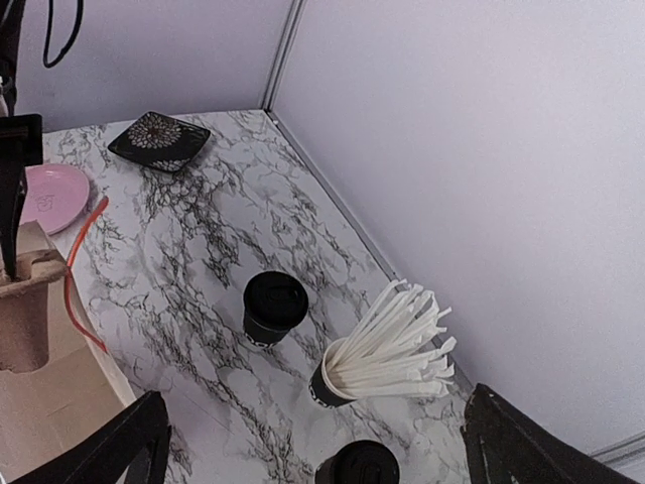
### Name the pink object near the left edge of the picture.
It is a pink plate.

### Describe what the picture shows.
A marble-patterned surface beside pale walls holds black lidded cups, a cup of white wrapped straws, a dark patterned dish and a pink plate, with a brown object and dark gripper parts at the edges.

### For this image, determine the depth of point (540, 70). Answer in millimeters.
398

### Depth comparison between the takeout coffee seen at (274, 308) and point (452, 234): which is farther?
point (452, 234)

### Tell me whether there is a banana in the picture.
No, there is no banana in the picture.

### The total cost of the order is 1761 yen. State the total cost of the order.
1761 yen

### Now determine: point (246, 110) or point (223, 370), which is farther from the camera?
point (246, 110)

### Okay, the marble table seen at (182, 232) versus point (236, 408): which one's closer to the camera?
point (236, 408)

